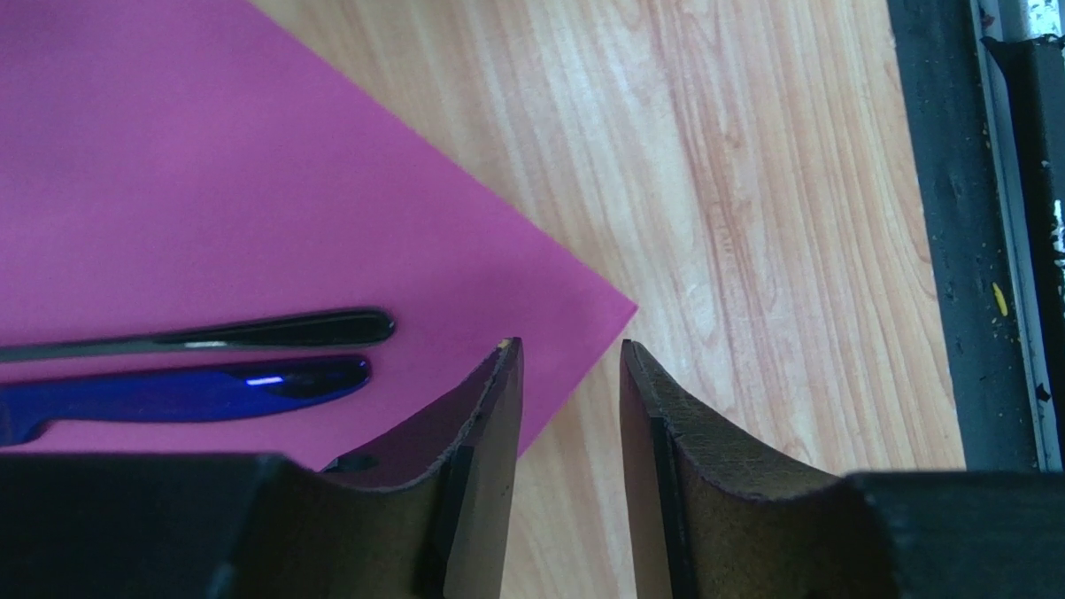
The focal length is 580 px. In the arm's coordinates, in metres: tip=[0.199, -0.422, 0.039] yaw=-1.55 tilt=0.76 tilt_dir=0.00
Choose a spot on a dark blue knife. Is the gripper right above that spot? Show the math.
Dark blue knife: at (210, 393)
Where the gripper would land: (571, 337)
Gap right in the image ≈ -0.106 m
Gap up in the image ≈ -0.016 m
Image right, in the arm's axes = (cos(yaw), sin(yaw)) = (cos(-1.55), sin(-1.55)) = (0.021, -1.000)
Image up, in the arm's axes = (-sin(yaw), cos(yaw)) = (1.000, 0.021)
Move = gap right · image right + gap up · image up = -0.106 · (0.021, -1.000) + (-0.016) · (1.000, 0.021) = (-0.018, 0.106) m
New position = tip + move = (0.199, -0.422) + (-0.018, 0.106) = (0.181, -0.316) m
Length of the move = √((-0.018)² + 0.106²) = 0.108 m
Lined up (within 0.02 m)? 0.108 ≥ 0.02, so no
